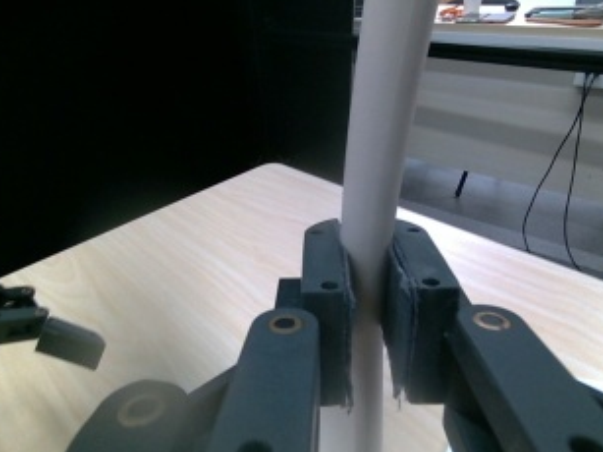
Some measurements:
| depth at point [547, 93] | 124 cm |
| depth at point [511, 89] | 130 cm |
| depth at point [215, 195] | 63 cm |
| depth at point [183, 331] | 39 cm |
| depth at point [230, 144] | 157 cm |
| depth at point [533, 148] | 133 cm |
